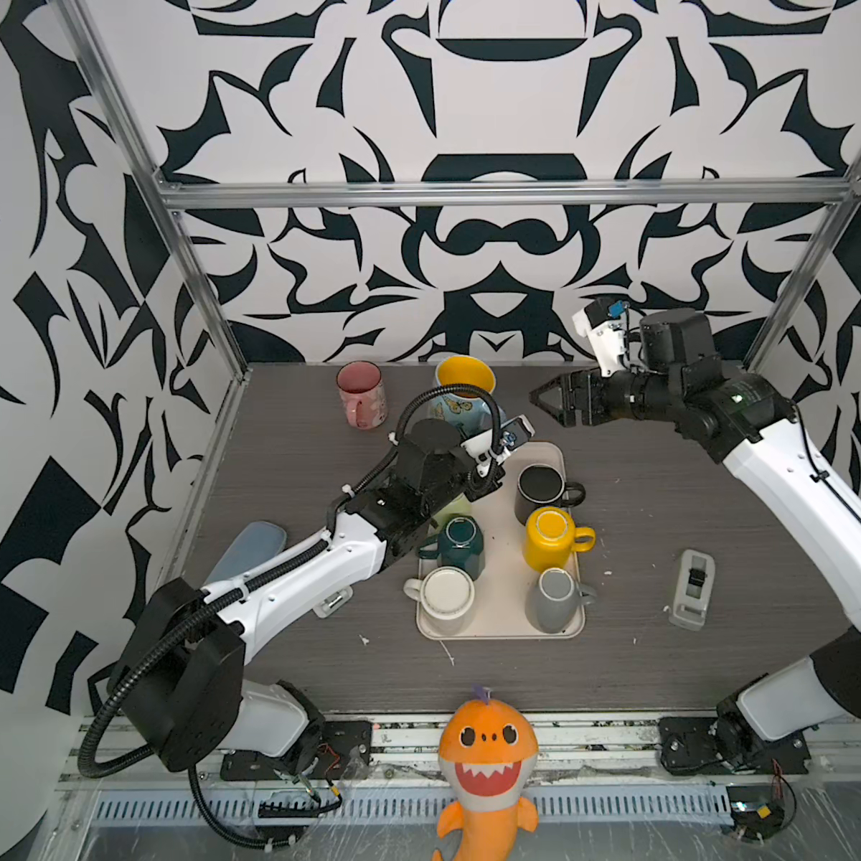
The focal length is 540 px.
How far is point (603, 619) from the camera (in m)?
0.869
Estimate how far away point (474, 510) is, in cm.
98.7
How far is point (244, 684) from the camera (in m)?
0.547
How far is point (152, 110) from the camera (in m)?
0.864
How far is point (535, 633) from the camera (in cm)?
85.6
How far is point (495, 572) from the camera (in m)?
0.924
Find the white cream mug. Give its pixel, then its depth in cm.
(445, 595), 81.9 cm
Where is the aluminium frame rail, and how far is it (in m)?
(169, 194), 0.943 m
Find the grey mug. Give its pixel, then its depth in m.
(552, 601), 0.791 m
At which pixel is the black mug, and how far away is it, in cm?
(540, 486), 92.4 cm
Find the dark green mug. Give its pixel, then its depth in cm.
(460, 542), 83.6 cm
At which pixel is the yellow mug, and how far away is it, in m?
(553, 539), 0.859 m
